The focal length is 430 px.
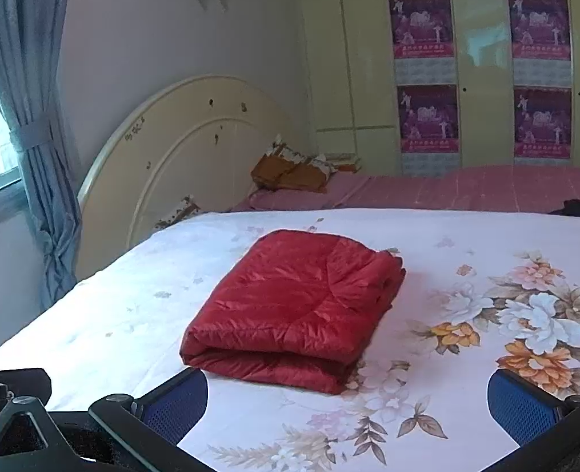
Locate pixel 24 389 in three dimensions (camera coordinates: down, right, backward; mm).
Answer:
(64, -122, -154)

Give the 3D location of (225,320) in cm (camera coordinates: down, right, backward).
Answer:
(9.8, -7.7, -49.0)

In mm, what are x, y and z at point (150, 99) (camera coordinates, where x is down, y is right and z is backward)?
(-485, -508, -1405)

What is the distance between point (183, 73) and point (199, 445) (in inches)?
61.02

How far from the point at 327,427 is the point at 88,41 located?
4.438ft

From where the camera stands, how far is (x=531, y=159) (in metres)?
2.319

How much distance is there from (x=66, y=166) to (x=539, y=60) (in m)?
2.483

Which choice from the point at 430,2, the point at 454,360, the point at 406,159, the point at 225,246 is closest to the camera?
the point at 454,360

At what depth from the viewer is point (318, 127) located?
2.801 metres

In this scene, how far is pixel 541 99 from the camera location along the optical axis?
2157 mm

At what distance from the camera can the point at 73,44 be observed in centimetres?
112.9

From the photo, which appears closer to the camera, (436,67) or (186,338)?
(186,338)

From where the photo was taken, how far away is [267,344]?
46.6 centimetres

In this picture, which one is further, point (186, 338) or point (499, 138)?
point (499, 138)

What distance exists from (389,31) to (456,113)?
2.200 feet

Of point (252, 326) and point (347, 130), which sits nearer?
point (252, 326)

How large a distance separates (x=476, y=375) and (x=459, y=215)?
0.484 metres

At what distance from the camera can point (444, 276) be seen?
2.123ft

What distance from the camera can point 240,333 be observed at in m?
0.474

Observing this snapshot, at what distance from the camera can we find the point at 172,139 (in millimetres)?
1508

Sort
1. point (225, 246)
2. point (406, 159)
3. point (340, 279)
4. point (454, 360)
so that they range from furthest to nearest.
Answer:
point (406, 159) > point (225, 246) > point (340, 279) > point (454, 360)

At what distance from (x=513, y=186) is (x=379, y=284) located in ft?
4.901

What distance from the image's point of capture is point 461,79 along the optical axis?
7.627 ft
